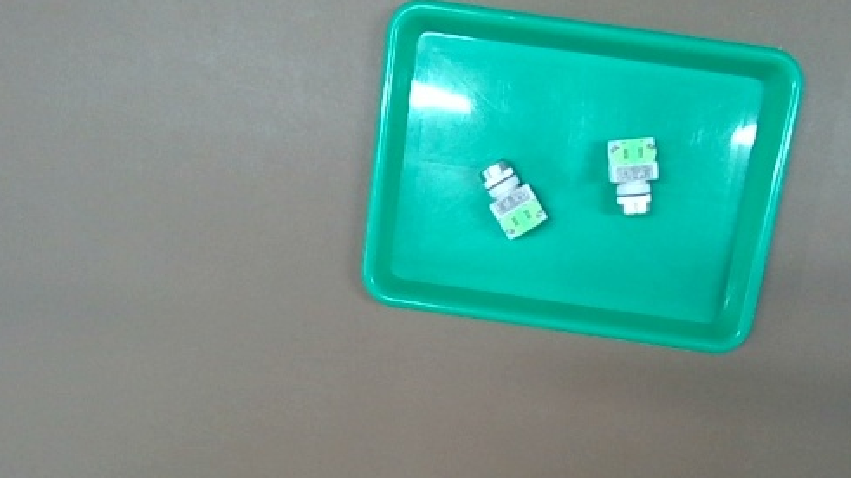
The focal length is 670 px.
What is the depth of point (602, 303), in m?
0.60
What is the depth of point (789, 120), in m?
0.54
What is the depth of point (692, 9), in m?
0.55
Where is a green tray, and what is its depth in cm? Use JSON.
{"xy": [484, 87], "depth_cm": 56.6}
